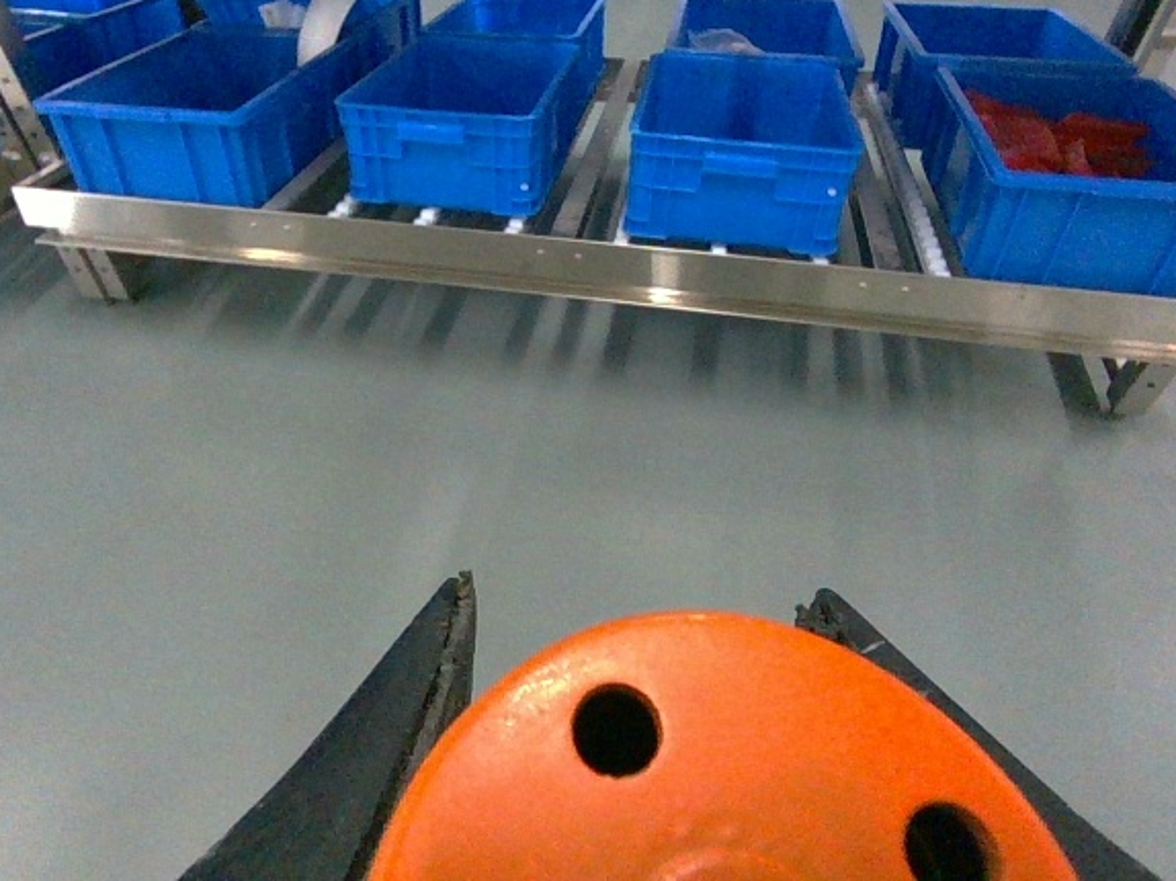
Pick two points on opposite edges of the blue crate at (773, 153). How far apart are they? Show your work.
Actual span ~ 31.0 cm
Edge pixels: (632, 138), (856, 163)
Span in the image = sqrt((856 - 632)**2 + (163 - 138)**2) = 225 px
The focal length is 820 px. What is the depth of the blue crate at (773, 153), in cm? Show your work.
Depth = focal length * actual span / span in the image = 820 * 31.0 / 225 = 113.0 cm
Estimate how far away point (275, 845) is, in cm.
6.6
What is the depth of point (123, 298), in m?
1.71
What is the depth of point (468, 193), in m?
1.32
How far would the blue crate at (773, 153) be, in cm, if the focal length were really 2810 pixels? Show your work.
Depth = focal length * actual span / span in the image = 2810 * 31.0 / 225 = 387.2 cm
